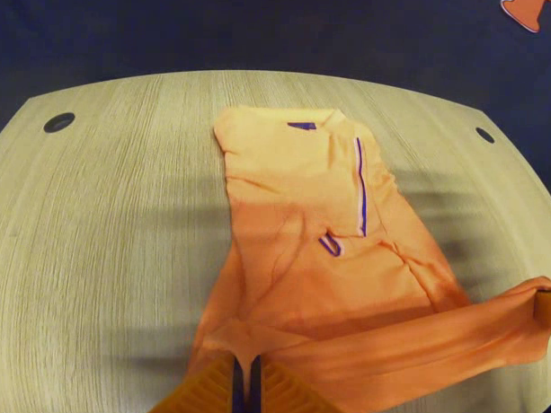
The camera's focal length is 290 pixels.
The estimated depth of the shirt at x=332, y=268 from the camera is 10.5in.
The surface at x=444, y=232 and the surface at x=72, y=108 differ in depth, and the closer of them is the surface at x=444, y=232.
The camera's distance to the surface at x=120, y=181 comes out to 11.9in.
